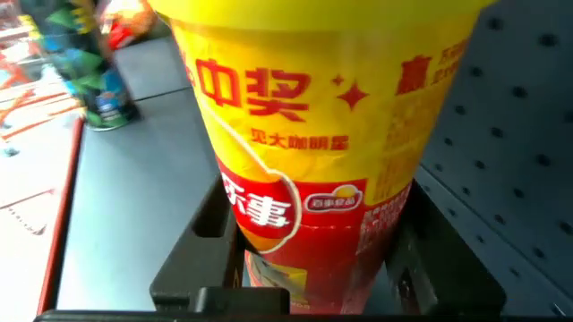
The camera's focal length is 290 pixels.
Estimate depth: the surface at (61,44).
29.9 cm
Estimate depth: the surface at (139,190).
29.5 cm
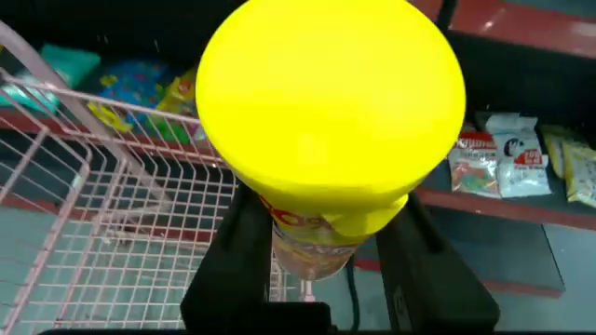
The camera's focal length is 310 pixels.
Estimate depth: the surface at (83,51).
83.2 cm
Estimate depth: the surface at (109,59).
80.3 cm
